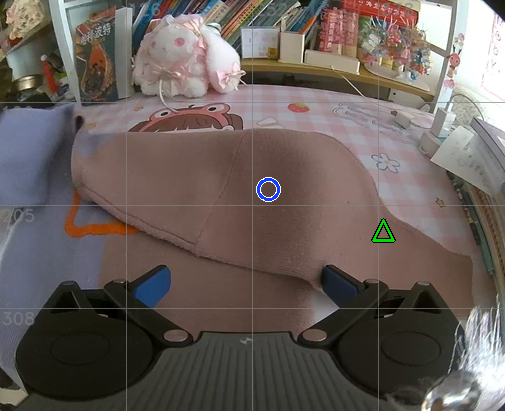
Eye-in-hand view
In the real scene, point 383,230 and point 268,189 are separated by 0.103 m, point to point.
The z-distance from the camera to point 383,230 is 0.170 m.
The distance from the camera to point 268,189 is 0.189 m.
